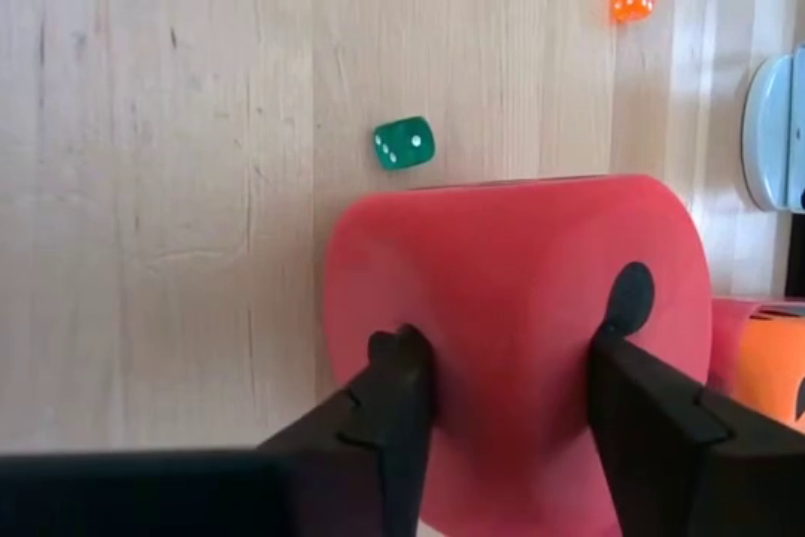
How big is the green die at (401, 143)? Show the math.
Real size ≈ 1.8 cm
Edges: (376, 150), (433, 136)
Size in the image = √((433 - 376)² + (150 - 136)²) = 59 px
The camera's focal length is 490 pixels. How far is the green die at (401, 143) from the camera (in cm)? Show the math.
Depth = focal length · real size / size in the image = 490 · 1.8 / 59 = 14.9 cm
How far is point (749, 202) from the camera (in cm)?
29.0
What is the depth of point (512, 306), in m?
0.085
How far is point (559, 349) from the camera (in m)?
0.088
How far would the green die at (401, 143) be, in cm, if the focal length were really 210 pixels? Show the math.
Depth = focal length · real size / size in the image = 210 · 1.8 / 59 = 6.4 cm
